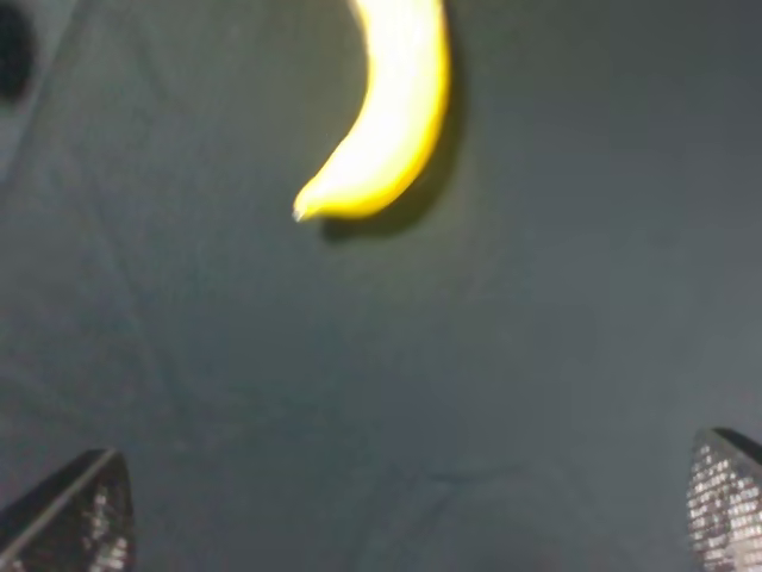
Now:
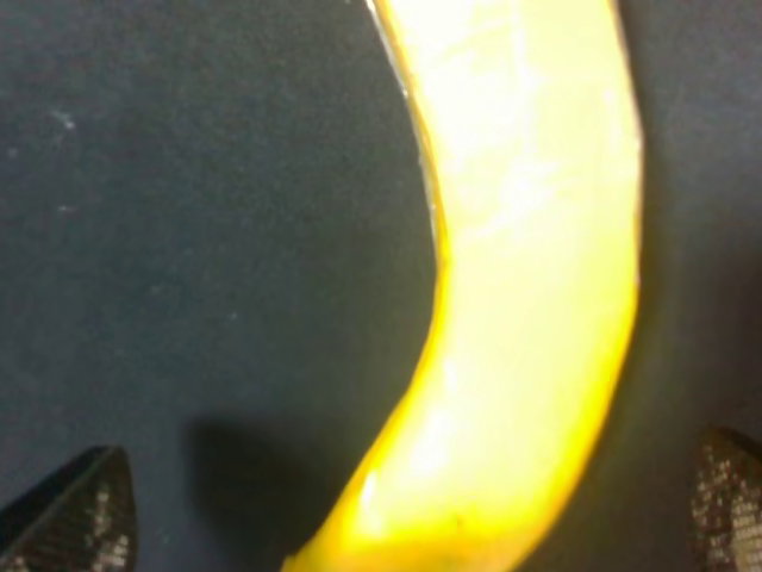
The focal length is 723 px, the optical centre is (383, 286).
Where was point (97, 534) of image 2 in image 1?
on the gripper
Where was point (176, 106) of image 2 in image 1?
[268, 34]
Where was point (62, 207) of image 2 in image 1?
[214, 70]
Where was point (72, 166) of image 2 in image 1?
[221, 53]
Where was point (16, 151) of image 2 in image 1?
[200, 45]
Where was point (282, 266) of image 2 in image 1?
[303, 103]
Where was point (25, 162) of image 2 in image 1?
[203, 50]
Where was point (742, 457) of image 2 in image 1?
on the gripper
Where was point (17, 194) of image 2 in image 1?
[196, 62]
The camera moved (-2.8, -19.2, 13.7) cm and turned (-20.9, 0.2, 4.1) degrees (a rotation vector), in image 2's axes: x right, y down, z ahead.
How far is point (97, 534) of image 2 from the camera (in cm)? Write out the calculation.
Match in image 1: it moves with the camera, so can't triangulate
Depth ≈ 11.2 cm
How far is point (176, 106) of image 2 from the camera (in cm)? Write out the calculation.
Match in image 1: (268, 34)
Lens distortion: small
With the camera's turn undone = (268, 34) rotated by (20.9, -0.2, -4.1) degrees = (206, -311)
Shift in y = -311 - 106 = -417 px
Pixels from centre = -311 - 286 = -597 px
Depth = (focal length × move down - pixels from centre × move ahead) / shift = (723 × (-19.2) - (-597) × 13.7) / (-417) = (-13881.6 - (-8178.9)) / (-417) = -5702.7 / (-417) = 13.7 cm
